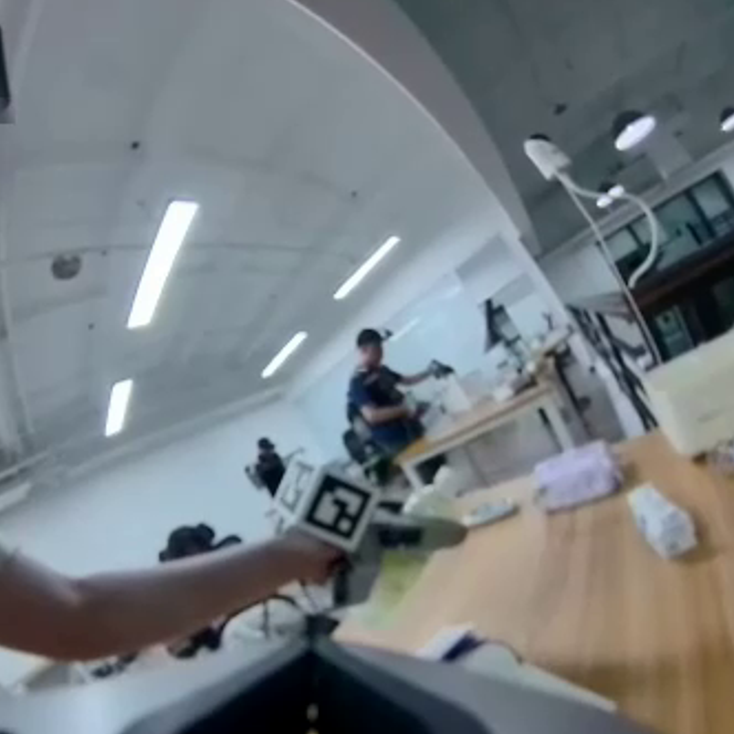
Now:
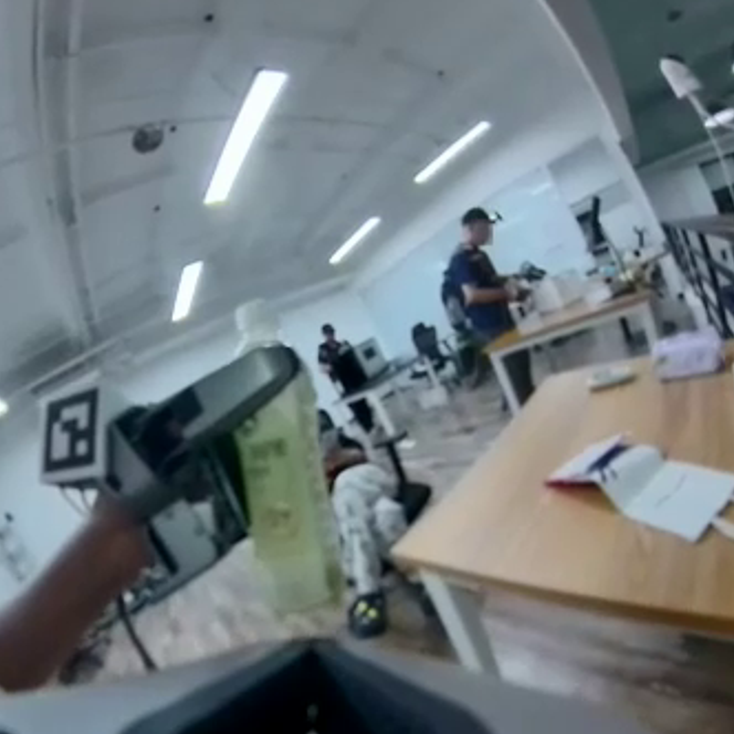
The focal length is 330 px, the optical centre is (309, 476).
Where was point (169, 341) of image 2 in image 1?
[104, 454]
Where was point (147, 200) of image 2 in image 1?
[81, 317]
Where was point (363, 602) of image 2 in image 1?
out of view
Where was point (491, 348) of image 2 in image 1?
[402, 458]
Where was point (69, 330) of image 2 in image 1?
[2, 441]
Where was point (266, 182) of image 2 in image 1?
[197, 303]
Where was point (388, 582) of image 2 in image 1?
hidden
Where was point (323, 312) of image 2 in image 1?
[260, 423]
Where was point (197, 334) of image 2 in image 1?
[133, 448]
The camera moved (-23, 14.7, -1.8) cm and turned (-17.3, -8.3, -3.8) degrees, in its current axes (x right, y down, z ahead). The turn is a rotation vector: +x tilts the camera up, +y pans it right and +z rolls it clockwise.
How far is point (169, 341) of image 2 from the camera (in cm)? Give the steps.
Match in image 1: (104, 454)
Lens distortion: too large to triangulate
Depth ~ 461.0 cm
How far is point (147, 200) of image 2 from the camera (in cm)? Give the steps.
Match in image 1: (81, 317)
Lens distortion: too large to triangulate
Depth ~ 260.9 cm
